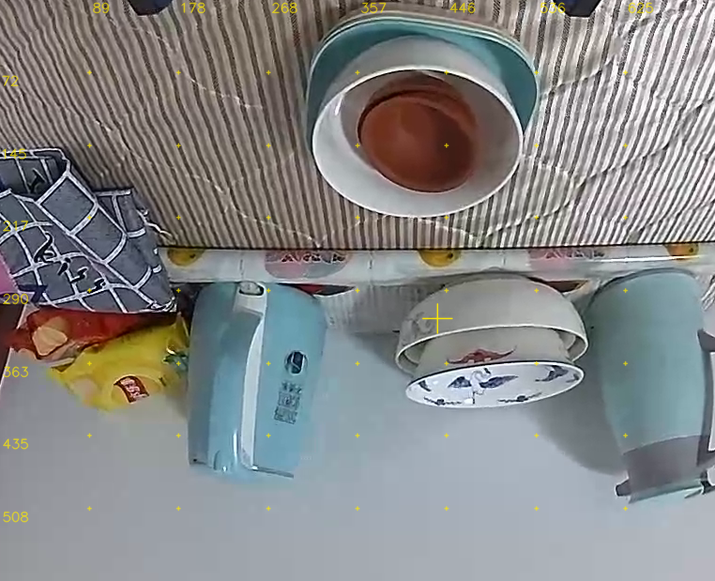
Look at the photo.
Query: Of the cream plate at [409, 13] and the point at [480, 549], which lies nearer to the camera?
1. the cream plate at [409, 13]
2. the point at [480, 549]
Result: 1
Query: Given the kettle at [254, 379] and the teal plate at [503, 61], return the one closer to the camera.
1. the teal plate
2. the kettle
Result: 1
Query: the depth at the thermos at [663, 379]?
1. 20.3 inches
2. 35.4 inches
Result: 1
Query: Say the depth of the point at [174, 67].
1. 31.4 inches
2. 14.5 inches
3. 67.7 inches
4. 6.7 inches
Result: 2
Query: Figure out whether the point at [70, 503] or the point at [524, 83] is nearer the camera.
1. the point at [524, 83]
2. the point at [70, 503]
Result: 1
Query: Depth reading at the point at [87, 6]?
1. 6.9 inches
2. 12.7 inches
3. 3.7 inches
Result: 2
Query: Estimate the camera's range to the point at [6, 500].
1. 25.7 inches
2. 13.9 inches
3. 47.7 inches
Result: 1
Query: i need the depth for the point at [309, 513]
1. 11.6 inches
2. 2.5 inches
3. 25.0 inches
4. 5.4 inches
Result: 3
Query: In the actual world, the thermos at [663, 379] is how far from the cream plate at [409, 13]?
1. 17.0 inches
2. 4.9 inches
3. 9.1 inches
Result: 1
